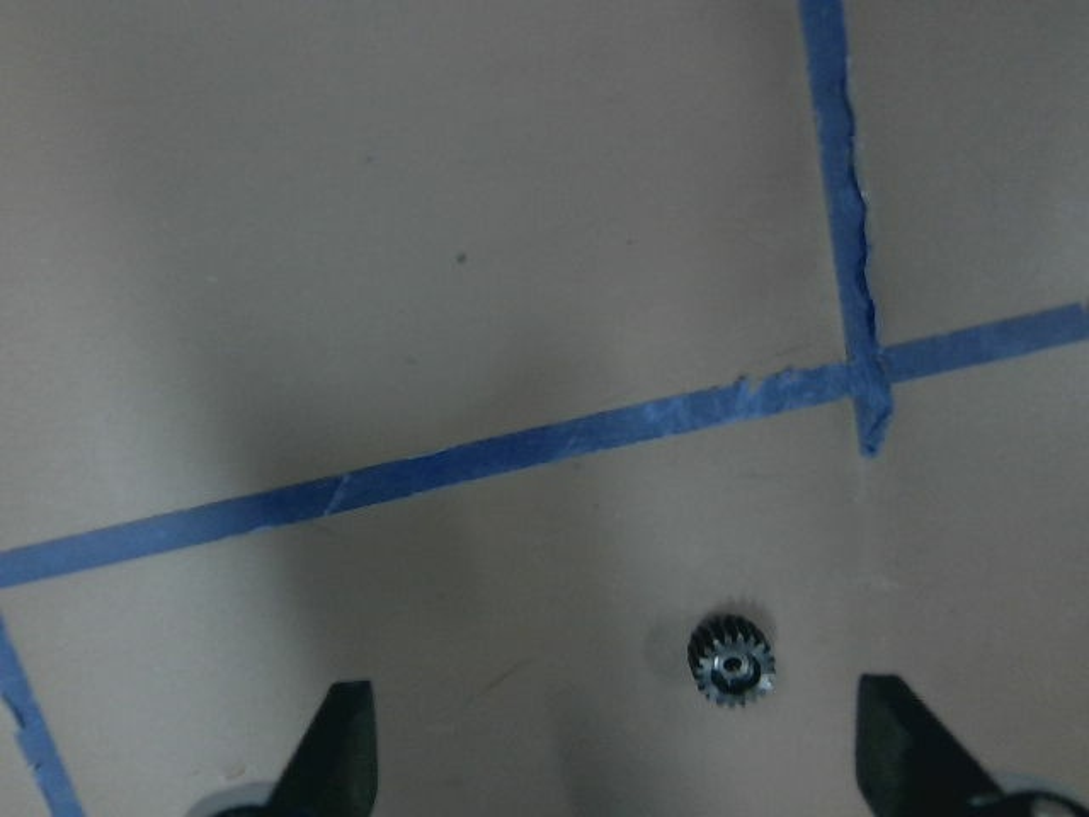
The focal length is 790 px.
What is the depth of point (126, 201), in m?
0.168
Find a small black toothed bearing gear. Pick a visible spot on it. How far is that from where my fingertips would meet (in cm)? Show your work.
Where the fingertips would meet: at (609, 694), depth: about 16.0 cm
Small black toothed bearing gear: at (732, 659), depth: about 19.7 cm
Ahead = object depth - fingertip depth = 19.7 - 16.0 = 3.7 cm
Right of the fingertips: about 3.3 cm
Down from the fingertips: about 0.5 cm
Total distance = sqrt(ahead^2 + right^2 + down^2) = sqrt(3.7^2 + 3.3^2 + 0.5^2) = 5.0 cm
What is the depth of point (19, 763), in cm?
19.8
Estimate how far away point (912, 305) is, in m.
0.177
